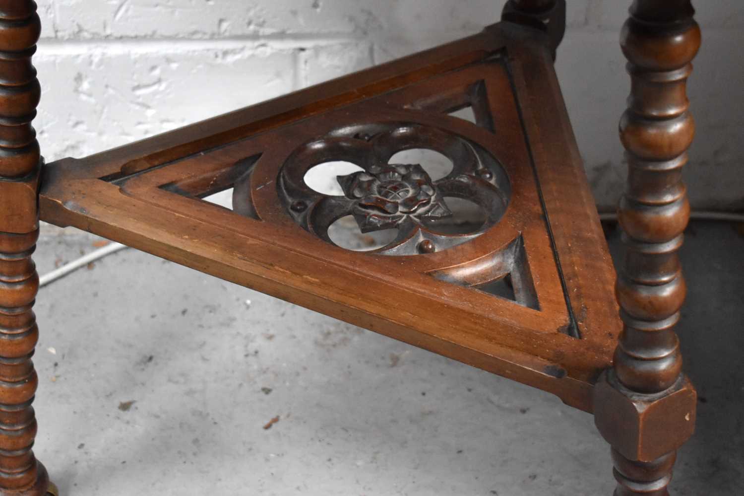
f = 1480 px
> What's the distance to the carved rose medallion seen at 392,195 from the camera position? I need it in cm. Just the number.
121.2
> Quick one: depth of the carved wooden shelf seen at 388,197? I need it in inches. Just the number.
47.6
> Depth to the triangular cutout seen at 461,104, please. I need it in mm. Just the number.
1289
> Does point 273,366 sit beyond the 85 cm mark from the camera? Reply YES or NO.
YES
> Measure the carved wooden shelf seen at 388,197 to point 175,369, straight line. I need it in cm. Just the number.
33.1
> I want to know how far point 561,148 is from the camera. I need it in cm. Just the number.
120.3
